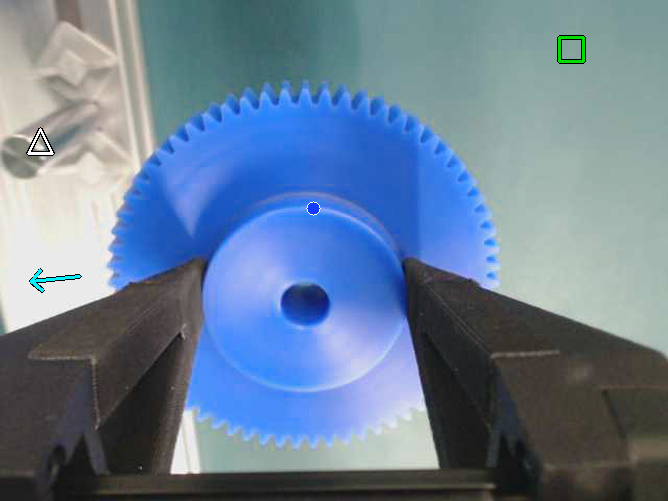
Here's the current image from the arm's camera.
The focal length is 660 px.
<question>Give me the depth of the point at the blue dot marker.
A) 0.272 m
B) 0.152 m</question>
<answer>B</answer>
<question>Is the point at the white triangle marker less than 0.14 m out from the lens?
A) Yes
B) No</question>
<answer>B</answer>
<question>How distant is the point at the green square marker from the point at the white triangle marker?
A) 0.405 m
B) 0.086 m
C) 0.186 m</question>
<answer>C</answer>
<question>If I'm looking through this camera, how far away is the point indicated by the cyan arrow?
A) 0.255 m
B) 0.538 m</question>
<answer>A</answer>
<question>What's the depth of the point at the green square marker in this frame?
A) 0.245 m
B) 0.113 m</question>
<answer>A</answer>
